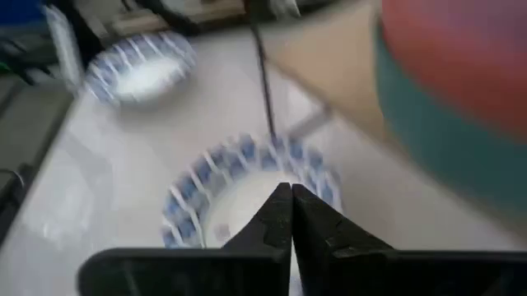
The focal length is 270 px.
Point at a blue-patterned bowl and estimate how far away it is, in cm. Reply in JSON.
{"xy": [146, 62], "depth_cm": 52.9}
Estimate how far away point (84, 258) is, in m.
0.301
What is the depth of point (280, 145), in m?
0.314
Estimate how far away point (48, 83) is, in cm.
56.7
